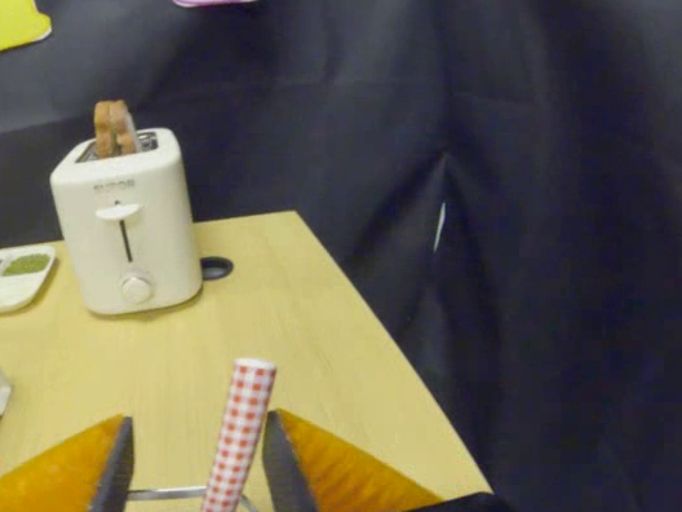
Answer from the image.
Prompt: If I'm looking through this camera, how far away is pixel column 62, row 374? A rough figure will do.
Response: ~0.28 m.

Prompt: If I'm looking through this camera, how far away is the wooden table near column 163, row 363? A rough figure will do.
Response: ~0.31 m.

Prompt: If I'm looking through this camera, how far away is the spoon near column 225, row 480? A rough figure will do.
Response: ~0.11 m.

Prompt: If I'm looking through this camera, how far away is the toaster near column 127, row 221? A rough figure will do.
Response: ~0.31 m.

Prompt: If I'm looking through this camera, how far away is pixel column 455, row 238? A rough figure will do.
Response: ~0.81 m.

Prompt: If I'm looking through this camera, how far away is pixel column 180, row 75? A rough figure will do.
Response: ~0.56 m.

